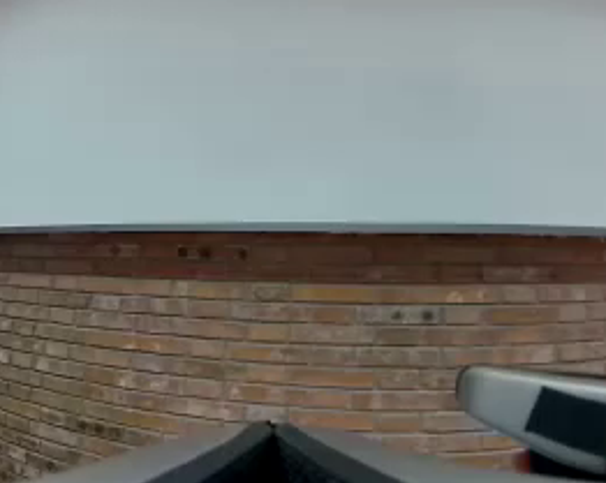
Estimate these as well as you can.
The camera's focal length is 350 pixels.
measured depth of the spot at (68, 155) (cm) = 103.2
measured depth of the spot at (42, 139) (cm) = 106.3
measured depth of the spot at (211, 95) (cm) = 103.6
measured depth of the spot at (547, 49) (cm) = 100.6
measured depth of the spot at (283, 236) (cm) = 105.4
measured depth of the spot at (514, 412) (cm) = 11.4
